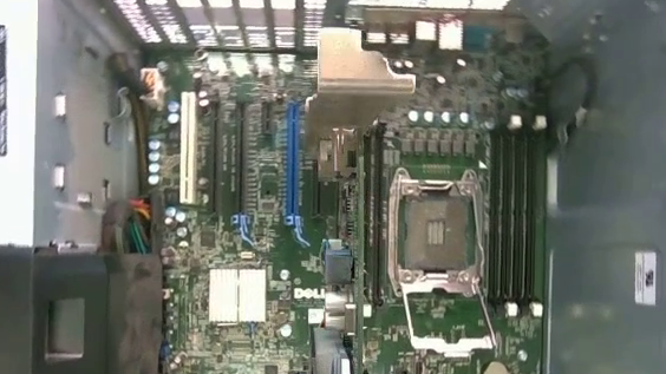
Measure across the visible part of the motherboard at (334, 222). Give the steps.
Actual size ≈ 30.6 cm
Endpoints: (163, 225), (543, 220)
Size in the image = √((543 − 163)² + (225 − 220)²) = 380 px
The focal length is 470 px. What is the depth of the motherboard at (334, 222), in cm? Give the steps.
Distance = focal length × actual size ÷ size in the image = 470 × 30.6 ÷ 380 = 37.8 cm
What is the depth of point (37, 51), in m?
0.227
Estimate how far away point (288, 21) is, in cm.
32.3
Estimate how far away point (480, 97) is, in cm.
37.6
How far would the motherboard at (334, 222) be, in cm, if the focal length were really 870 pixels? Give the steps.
Distance = focal length × actual size ÷ size in the image = 870 × 30.6 ÷ 380 = 70.1 cm
